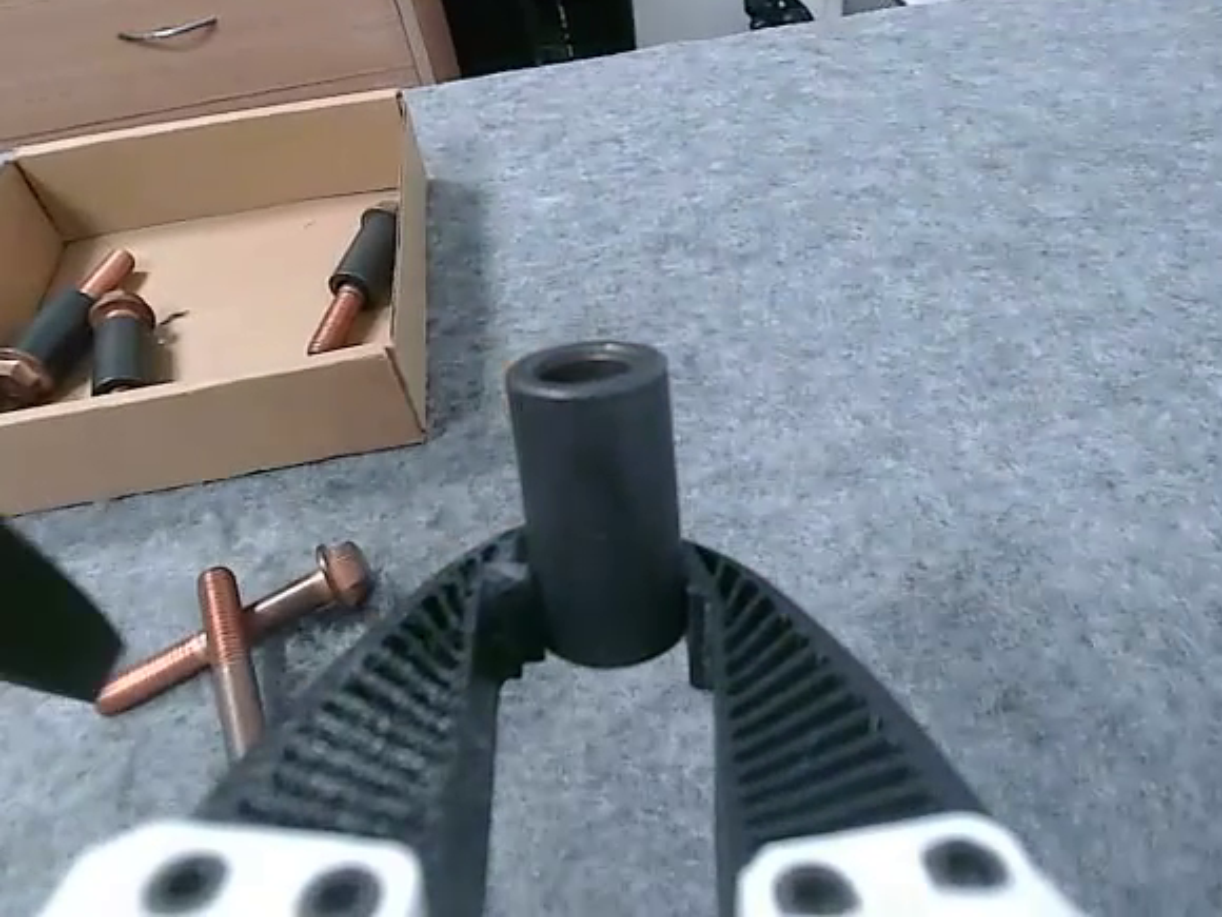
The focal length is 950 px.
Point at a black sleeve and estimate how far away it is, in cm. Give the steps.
Location: (595, 498)
Opposite edges: (584, 343), (612, 666)
Size in the image = √((612 − 584)² + (666 − 343)²) = 324 px
Actual size ≈ 4.2 cm
Depth = focal length × actual size ÷ size in the image = 950 × 4.2 ÷ 324 = 12.3 cm
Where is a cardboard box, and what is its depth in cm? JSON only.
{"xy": [234, 414], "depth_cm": 27.1}
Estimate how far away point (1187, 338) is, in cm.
27.3
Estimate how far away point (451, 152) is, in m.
0.377
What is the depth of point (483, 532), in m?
0.265
